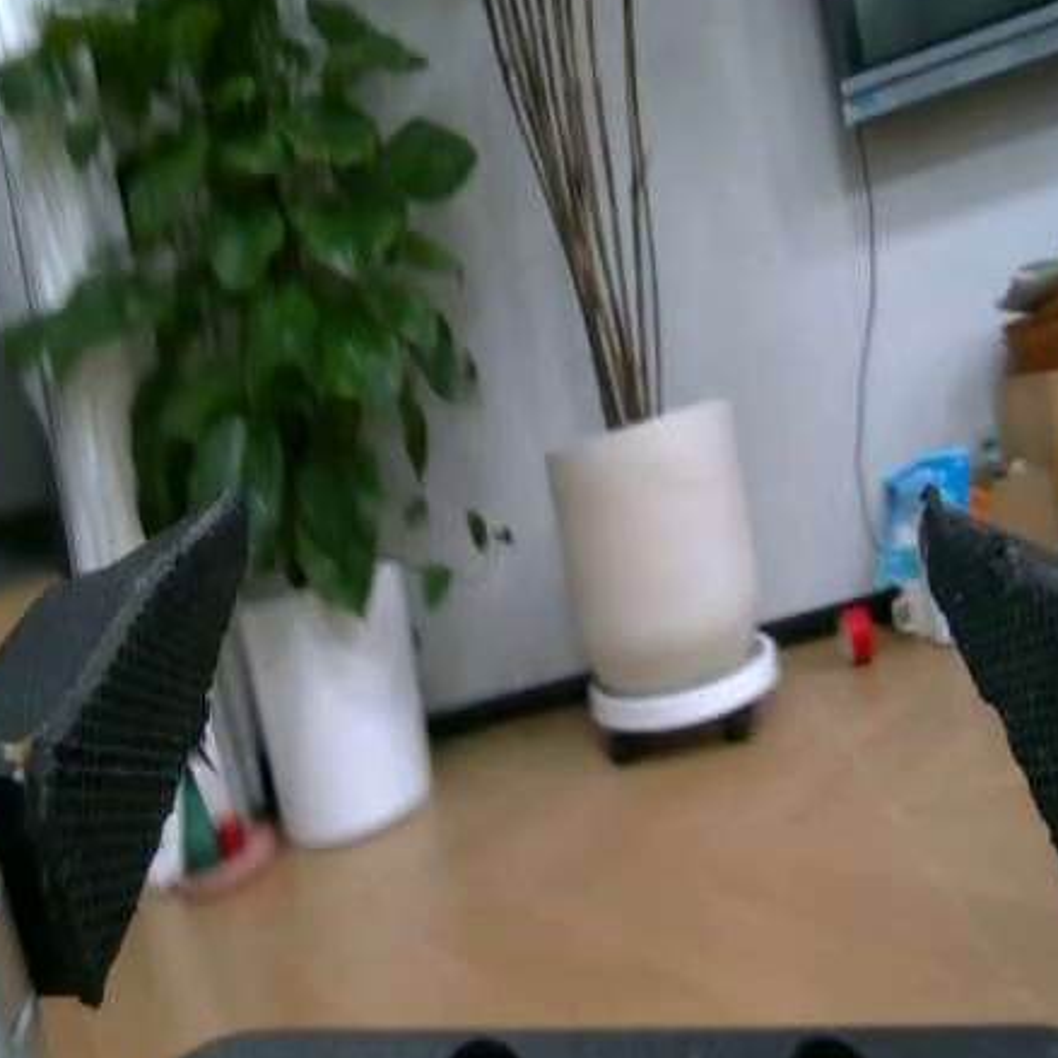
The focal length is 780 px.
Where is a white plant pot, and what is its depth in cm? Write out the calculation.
Position in the image: (338, 688)
Endpoints: (261, 726), (418, 691)
Size in the image = √((418 − 261)² + (726 − 691)²) = 161 px
Actual size ≈ 35.0 cm
Depth = focal length × actual size / size in the image = 780 × 35.0 / 161 = 169.6 cm
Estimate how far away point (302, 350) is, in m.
1.450
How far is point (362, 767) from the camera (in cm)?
166.9
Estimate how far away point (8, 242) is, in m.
2.297
